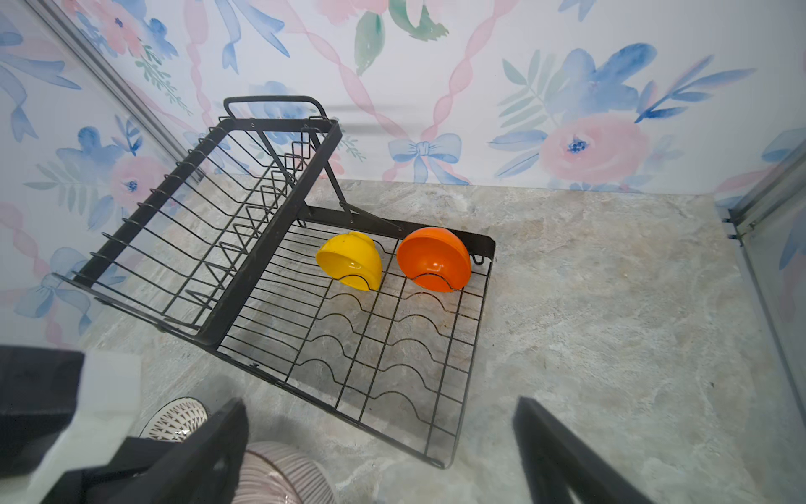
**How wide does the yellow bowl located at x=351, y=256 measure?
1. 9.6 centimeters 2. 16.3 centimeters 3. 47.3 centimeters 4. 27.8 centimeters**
1

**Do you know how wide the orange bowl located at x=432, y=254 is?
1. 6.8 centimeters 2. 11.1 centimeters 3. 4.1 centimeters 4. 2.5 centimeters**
2

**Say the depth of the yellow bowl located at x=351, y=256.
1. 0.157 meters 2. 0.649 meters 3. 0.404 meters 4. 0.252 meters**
3

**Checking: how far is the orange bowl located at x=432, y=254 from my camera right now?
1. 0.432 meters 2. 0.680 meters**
1

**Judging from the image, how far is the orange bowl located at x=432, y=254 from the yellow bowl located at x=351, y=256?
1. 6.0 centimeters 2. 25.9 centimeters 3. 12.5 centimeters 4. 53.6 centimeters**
3

